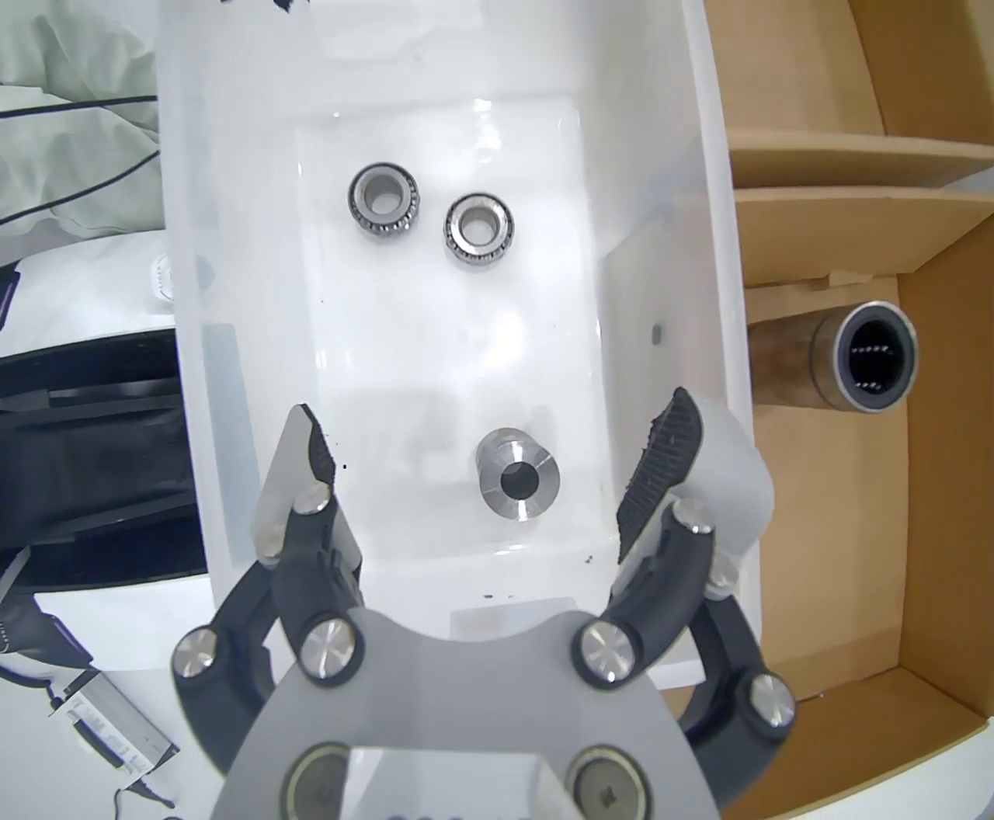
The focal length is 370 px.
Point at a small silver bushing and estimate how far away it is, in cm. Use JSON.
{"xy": [519, 474], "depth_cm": 17.1}
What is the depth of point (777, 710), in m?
0.061
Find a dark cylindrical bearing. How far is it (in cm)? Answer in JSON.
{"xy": [384, 197], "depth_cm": 20.4}
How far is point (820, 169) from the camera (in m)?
0.162
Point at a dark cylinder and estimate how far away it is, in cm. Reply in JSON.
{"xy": [805, 371], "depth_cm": 16.6}
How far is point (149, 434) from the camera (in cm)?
48.7
